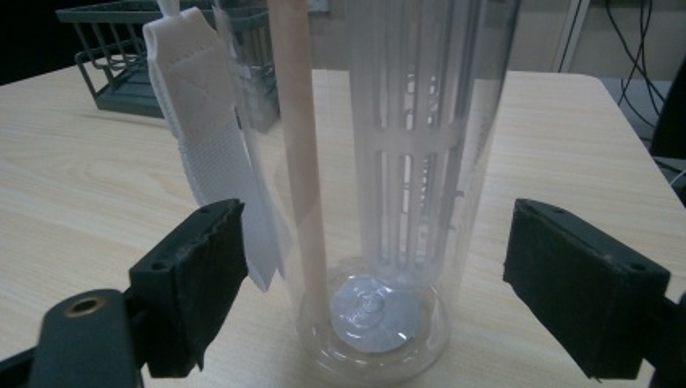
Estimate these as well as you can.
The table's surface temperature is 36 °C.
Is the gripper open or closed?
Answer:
It is open.
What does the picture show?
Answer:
A clear plastic bottle with a white strap stands on a light wooden table between two dark gripper fingers, with a dark basket behind it.
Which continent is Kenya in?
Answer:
Kenya is in Africa.
Please compare the spot at pixel column 36, row 214 and the spot at pixel column 567, row 80 and say which is nearer to the camera.
Answer:
the spot at pixel column 36, row 214
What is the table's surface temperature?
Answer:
36 °C
How far off is the spot at pixel column 23, row 312 from whoever took this picture? No need to be exact. Write numbers in words.
Answer:
one hundred seventy-seven millimetres
How far away does the white fabric strap near column 212, row 128 sit from the point where this was shot? No need to be exact. Write numbers in words.
Answer:
one hundred fifteen millimetres
Camera-to-spot at pixel column 54, row 157 range? No need to be exact. Write numbers in words.
Answer:
three hundred nineteen millimetres
